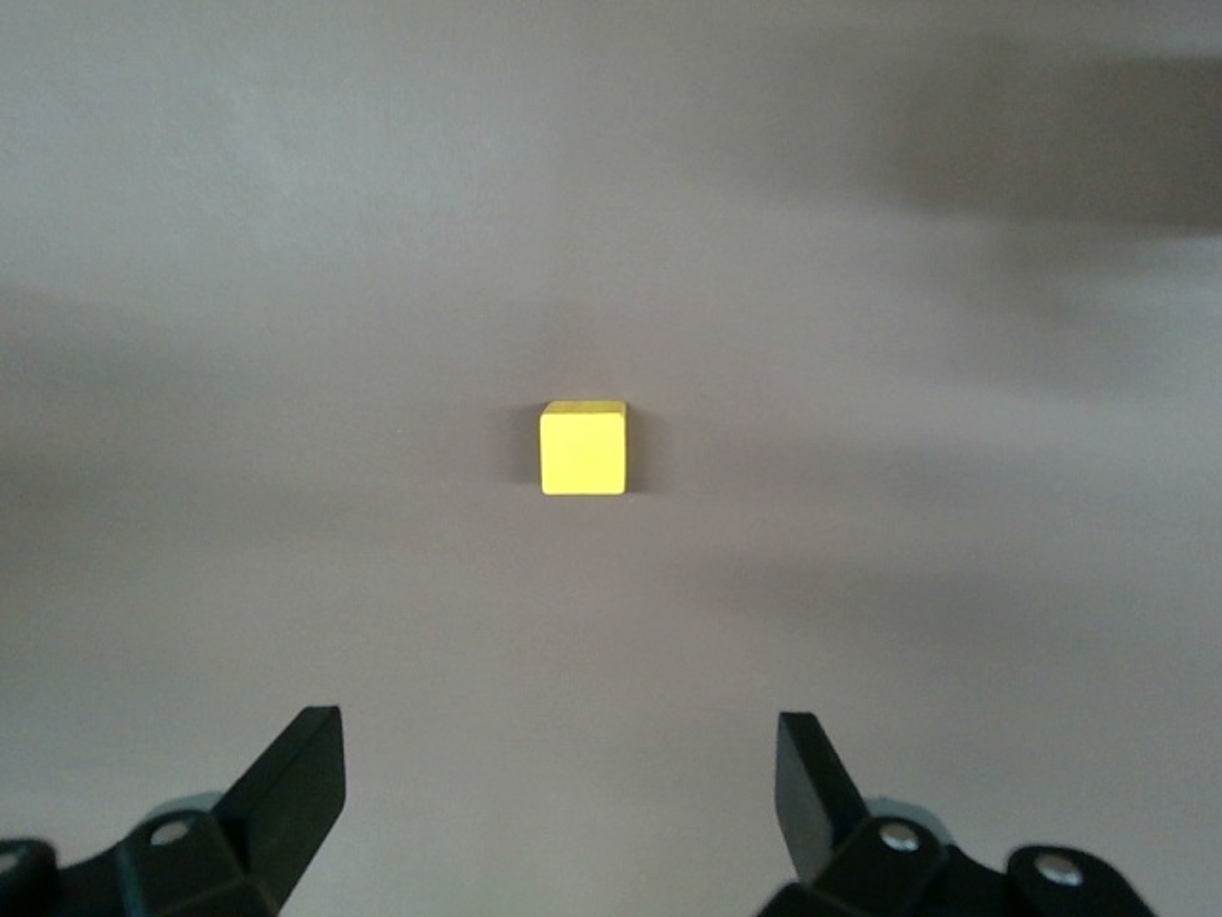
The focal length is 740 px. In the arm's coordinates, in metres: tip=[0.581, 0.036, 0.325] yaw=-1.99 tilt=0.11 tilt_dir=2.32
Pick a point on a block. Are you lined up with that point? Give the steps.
Block: at (583, 447)
Spot straight below the gripper: (612, 460)
Error right in the picture ≈ -0.017 m
Error up in the picture ≈ 0.008 m
Picture right, in the arm's axes = (cos(yaw), sin(yaw)) = (cos(-1.99), sin(-1.99)) = (-0.407, -0.913)
Picture up, in the arm's axes = (-sin(yaw), cos(yaw)) = (0.913, -0.407)
Move = error right × picture right + error up × picture up = -0.017 × (-0.407, -0.913) + 0.008 × (0.913, -0.407) = (0.014, 0.012) m
Goal = tip + move = (0.581, 0.036) + (0.014, 0.012) = (0.595, 0.048) m
Length of the move = √(0.014² + 0.012²) = 0.018 m
Lined up (within 0.02 m)? 0.018 < 0.02, so yes
